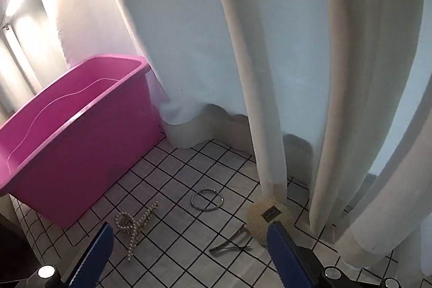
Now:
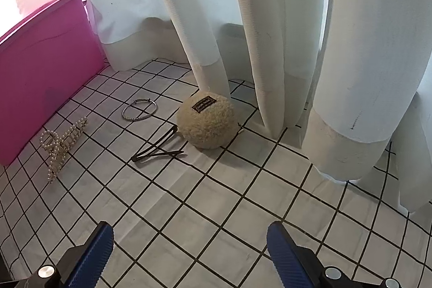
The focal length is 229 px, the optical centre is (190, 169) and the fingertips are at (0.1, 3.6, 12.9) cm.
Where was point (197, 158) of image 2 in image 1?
[261, 253]
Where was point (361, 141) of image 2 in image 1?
[377, 255]
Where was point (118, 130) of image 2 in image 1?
[189, 218]
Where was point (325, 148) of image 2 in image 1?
[353, 253]
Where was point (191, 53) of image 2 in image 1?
[266, 168]
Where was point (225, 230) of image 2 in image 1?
out of view
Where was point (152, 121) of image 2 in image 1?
[220, 213]
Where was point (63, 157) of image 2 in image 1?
[137, 236]
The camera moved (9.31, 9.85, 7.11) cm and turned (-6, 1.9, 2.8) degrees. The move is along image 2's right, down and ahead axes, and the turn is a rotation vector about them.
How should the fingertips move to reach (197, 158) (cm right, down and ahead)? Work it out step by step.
Match in image 1: (261, 253)
Lens distortion: too large to triangulate
Estimated depth ≈ 26.2 cm
Right of the camera = (x - centre x) · depth / focal length = (197 - 190) · 26.2 / 229 = 0.8 cm
Down from the camera = (y - centre y) · depth / focal length = (158 - 169) · 26.2 / 229 = -1.3 cm
Offset = (right, down, depth) - fingertips = (0.8, -1.3, 26.2) - (0.1, 3.6, 12.9) = (0.7, -4.9, 13.3) cm
Is that point where the fingertips would close? no
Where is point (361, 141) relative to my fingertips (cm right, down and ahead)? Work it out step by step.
Match in image 1: (377, 255)
Lens distortion: too large to triangulate
Estimated depth ≈ 15.1 cm
Right of the camera ≈ 14.3 cm
Down from the camera ≈ -2.4 cm
Offset = (right, down, depth) - fingertips = (14.3, -2.4, 15.1) - (0.1, 3.6, 12.9) = (14.2, -6.0, 2.2) cm
Is that point where the fingertips would close? no
